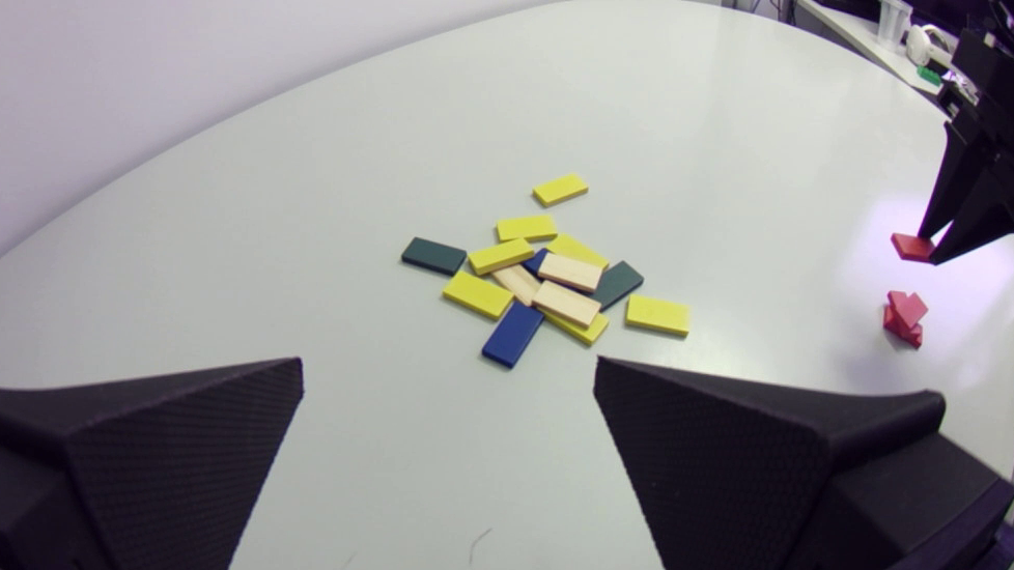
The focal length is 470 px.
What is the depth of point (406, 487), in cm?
22.1
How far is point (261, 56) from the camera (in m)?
0.558
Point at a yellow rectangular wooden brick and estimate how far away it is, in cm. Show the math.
Location: (504, 254)
Edge pixels: (471, 265), (529, 246)
Apparent size = sqrt((529 - 471)**2 + (265 - 246)**2) = 61 px
Actual size ~ 4.2 cm
Depth = focal length * actual size / apparent size = 470 * 4.2 / 61 = 32.4 cm
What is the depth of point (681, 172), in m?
0.378
